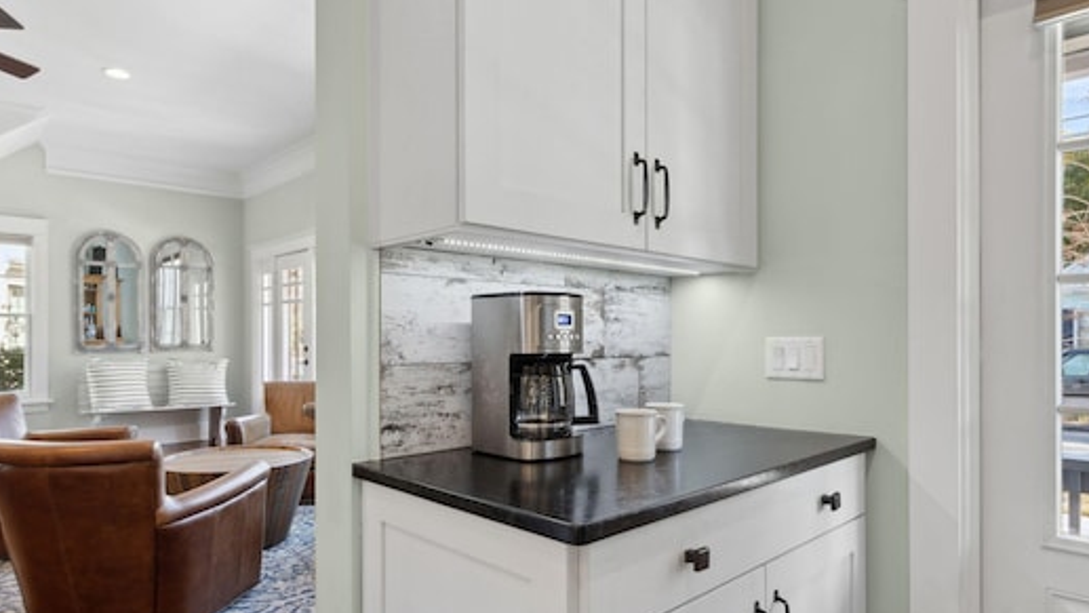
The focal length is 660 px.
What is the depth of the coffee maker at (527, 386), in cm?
152.4
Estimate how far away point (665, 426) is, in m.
1.631
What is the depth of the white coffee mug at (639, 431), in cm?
150.5
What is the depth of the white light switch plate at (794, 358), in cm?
195.4
